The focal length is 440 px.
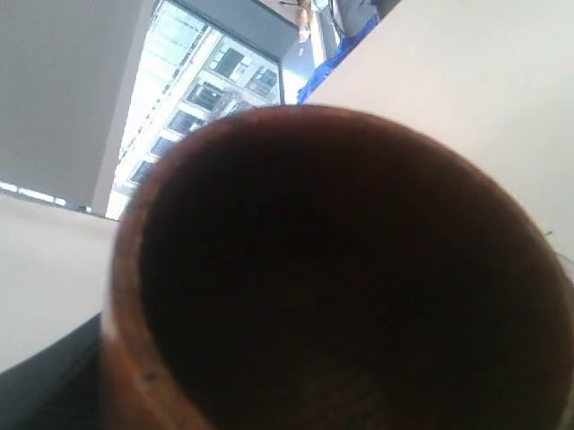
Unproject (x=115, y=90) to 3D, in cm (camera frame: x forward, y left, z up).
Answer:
(119.0, 45.8, 28.2)

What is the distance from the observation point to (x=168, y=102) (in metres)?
2.828

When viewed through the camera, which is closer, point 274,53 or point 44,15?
point 44,15

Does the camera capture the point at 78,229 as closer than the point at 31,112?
Yes

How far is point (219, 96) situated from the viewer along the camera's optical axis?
2740 millimetres

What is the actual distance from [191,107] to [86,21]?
5.157ft

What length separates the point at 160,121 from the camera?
2.936 metres

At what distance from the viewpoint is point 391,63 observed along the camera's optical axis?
448mm

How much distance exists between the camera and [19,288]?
1.767ft

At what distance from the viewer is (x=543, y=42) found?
12.40 inches

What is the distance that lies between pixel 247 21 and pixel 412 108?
73.26 inches

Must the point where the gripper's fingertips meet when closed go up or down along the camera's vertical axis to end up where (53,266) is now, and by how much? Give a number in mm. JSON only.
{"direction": "down", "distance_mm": 60}

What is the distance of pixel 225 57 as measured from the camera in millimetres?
2526

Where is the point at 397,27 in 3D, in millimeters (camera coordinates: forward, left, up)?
(459, -115, 173)

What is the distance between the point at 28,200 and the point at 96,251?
0.359ft

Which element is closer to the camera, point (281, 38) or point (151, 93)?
point (281, 38)

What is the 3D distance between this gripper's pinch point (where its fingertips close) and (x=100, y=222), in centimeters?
58.5

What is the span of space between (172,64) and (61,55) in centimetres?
158.8

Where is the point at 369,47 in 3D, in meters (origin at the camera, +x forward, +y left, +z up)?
(0.488, -0.092, 0.163)

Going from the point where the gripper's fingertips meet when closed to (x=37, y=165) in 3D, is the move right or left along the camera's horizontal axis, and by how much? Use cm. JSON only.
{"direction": "left", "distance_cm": 53.5}

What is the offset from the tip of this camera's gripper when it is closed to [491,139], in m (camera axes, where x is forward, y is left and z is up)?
(0.204, -0.147, 0.073)

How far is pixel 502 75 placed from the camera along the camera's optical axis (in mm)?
334

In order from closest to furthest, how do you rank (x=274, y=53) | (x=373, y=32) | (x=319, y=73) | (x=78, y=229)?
(x=373, y=32) < (x=78, y=229) < (x=319, y=73) < (x=274, y=53)

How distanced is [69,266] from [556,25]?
587 millimetres

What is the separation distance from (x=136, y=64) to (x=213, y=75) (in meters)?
1.384

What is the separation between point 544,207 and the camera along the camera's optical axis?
0.910ft

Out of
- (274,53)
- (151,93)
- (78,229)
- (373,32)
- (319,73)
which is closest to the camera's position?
(373,32)
